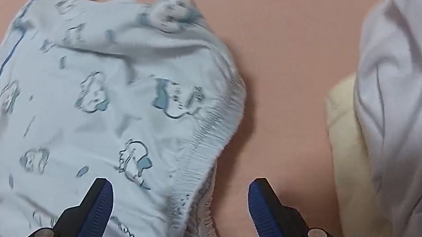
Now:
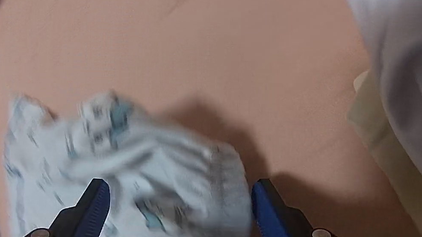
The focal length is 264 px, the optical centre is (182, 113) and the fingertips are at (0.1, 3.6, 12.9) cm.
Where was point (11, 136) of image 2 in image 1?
out of view
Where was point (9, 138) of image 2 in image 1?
out of view
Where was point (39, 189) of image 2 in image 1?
[39, 49]
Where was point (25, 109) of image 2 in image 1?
out of view
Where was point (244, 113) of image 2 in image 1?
[256, 70]
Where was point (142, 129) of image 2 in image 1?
[203, 31]
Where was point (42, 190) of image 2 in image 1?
[43, 50]
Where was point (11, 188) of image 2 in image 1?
[10, 40]
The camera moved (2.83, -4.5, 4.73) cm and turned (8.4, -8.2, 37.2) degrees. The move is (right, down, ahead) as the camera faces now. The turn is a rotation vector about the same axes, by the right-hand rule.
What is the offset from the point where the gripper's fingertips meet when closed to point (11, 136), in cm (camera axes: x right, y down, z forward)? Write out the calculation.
Match in image 1: out of view, so can't triangulate
Depth: about 27.9 cm
Right of the camera: about -21.4 cm
Down from the camera: about 2.8 cm
Offset = (right, down, depth) - fingertips = (-21.4, 2.8, 27.9) - (0.1, 3.6, 12.9) = (-21.5, -0.8, 15.0) cm
If I closed now, would that point be between the fingertips? no
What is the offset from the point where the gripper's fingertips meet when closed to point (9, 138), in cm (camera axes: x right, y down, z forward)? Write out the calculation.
Match in image 1: out of view, so can't triangulate
Depth: about 28.1 cm
Right of the camera: about -22.0 cm
Down from the camera: about 3.2 cm
Offset = (right, down, depth) - fingertips = (-22.0, 3.2, 28.1) - (0.1, 3.6, 12.9) = (-22.1, -0.4, 15.2) cm
If I closed now, would that point be between the fingertips? no
